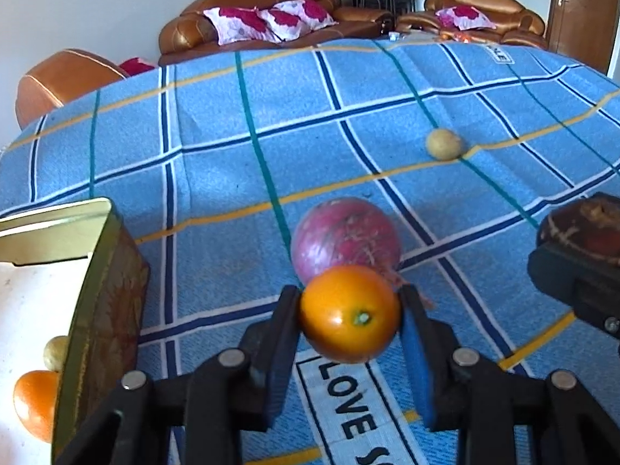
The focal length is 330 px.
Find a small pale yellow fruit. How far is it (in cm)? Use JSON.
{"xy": [444, 144], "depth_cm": 25.6}
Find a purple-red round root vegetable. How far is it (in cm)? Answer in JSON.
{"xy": [345, 239], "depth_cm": 13.8}
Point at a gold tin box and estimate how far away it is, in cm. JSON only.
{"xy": [103, 275], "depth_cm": 12.3}
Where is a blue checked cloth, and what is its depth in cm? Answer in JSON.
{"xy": [228, 188], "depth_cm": 23.1}
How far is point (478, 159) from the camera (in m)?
0.262
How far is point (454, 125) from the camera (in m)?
0.294
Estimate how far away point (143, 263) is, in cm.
17.3
